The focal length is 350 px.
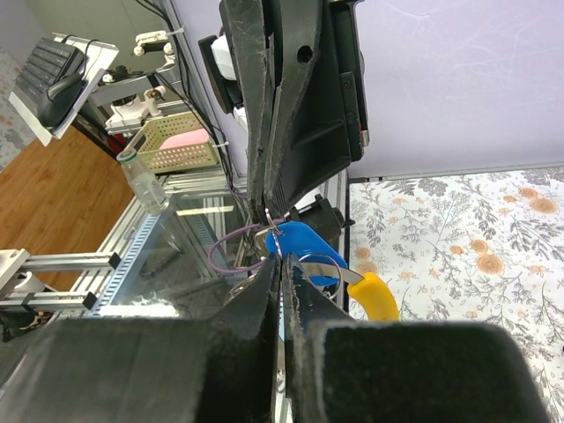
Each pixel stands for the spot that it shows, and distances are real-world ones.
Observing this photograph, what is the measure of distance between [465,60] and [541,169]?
277 millimetres

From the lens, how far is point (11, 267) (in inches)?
30.56

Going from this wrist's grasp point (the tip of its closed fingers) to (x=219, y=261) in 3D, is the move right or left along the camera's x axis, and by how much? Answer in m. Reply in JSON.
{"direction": "left", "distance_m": 0.134}

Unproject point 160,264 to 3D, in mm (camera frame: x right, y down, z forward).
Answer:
(-269, 107, 746)

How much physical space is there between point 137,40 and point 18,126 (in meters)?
0.847

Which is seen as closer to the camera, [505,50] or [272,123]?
[272,123]

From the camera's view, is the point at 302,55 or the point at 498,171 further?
the point at 498,171

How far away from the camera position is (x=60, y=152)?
2004 mm

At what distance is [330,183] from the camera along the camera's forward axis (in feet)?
2.623

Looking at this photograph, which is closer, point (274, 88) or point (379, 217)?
point (274, 88)

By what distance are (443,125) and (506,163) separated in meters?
0.182

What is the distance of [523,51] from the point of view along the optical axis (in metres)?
0.625

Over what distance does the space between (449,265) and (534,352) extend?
0.553 ft

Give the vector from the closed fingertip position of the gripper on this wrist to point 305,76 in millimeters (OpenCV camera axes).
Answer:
(10, -84, 11)

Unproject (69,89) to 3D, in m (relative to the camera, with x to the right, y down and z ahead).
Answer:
(-0.346, -0.202, 0.546)

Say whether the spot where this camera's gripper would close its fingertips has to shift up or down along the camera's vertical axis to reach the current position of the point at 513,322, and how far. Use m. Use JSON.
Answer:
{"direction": "down", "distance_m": 0.137}

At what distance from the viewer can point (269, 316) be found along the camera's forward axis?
8.1 centimetres

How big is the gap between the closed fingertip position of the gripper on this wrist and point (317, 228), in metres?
0.391

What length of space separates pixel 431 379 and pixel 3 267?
99.1cm

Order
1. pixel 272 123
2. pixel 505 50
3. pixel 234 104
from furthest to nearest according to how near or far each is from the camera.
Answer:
pixel 505 50
pixel 234 104
pixel 272 123

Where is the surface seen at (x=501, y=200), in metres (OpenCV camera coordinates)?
(0.421, -0.029, 0.664)

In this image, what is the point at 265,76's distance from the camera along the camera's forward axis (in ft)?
0.552

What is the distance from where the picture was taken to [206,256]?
0.737 m

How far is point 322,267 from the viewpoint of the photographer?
159 mm

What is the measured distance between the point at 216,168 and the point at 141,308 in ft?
1.487

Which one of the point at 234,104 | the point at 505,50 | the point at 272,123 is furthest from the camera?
the point at 505,50

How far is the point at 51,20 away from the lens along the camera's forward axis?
83.83 inches
